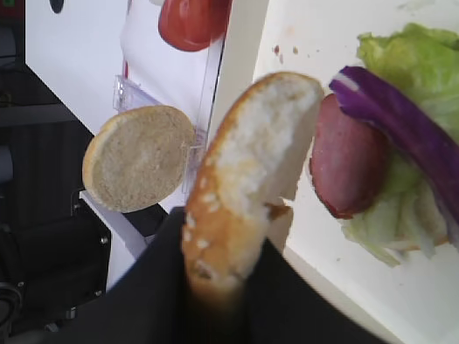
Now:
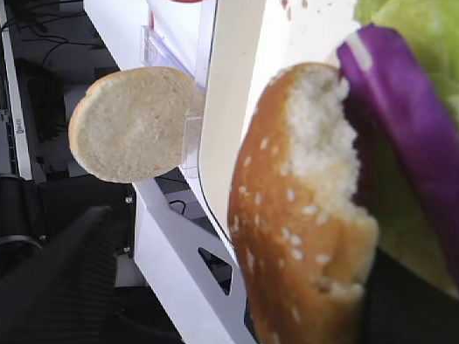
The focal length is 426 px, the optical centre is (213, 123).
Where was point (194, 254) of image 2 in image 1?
hidden
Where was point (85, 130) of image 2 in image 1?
[100, 162]
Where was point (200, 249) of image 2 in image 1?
hidden
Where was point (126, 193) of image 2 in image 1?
[99, 236]
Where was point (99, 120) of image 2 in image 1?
[112, 152]
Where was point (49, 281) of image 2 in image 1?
on the gripper
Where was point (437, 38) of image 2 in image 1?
[413, 66]
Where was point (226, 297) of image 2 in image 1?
hidden
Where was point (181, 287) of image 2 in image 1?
hidden
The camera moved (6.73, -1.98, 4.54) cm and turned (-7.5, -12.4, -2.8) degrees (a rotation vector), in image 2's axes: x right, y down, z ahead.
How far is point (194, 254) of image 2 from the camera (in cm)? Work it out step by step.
Same point in image 1: hidden, so can't triangulate
Depth by eye ~ 42.7 cm
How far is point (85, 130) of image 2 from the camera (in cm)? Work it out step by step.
Same point in image 1: (100, 162)
Lens distortion: small
Without the rotation = (100, 162) rotated by (7.5, 12.4, 2.8) degrees = (195, 102)
Parallax in x = 195 - 85 = 110 px
Pixels from centre = 195 - 213 = -18 px
Depth = (focal length * move right - pixels from centre * move ahead) / parallax = (426 * 6.73 - (-18) * 4.54) / 110 = (2866.98 - (-81.72)) / 110 = 2948.7 / 110 = 26.8 cm
